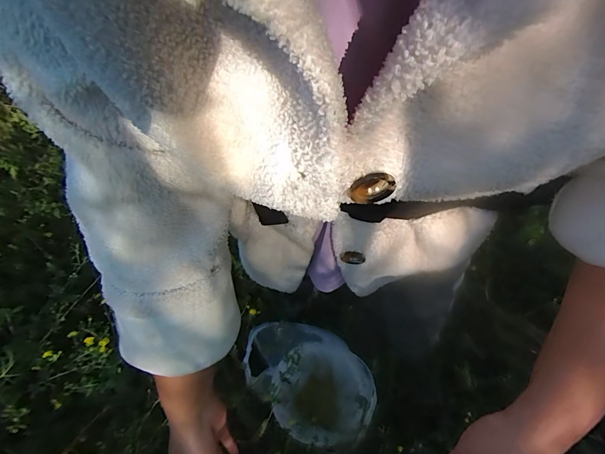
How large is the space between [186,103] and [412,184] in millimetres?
127

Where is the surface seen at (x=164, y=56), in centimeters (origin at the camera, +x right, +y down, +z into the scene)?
(-6.2, -7.7, 15.9)

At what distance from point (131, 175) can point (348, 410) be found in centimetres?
79.6

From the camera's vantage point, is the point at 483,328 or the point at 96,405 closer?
the point at 96,405

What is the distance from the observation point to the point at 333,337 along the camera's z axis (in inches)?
35.06

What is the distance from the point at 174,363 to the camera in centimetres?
30.5

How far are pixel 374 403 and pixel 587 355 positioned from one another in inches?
25.70

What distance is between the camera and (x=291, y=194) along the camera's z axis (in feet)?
0.69

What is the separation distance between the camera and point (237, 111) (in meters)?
0.20

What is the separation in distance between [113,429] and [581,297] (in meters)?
0.59

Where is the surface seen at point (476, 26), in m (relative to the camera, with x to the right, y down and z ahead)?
(0.054, -0.062, 0.111)

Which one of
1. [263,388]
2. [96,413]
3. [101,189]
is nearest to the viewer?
[101,189]

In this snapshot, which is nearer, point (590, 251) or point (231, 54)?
point (231, 54)

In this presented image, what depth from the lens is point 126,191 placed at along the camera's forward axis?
8.57 inches

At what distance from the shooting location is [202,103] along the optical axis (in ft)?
0.61

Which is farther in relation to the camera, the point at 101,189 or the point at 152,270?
the point at 152,270

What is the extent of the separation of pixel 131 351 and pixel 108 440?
28.3 centimetres

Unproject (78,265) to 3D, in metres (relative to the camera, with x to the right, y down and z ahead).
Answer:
(-0.376, 0.065, 0.586)

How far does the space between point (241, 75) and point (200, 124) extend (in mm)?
33

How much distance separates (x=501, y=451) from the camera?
0.853 feet

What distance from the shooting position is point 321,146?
6.29 inches

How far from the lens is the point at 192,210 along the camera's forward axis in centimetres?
26.0

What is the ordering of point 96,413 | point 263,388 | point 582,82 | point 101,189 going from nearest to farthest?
point 582,82, point 101,189, point 96,413, point 263,388
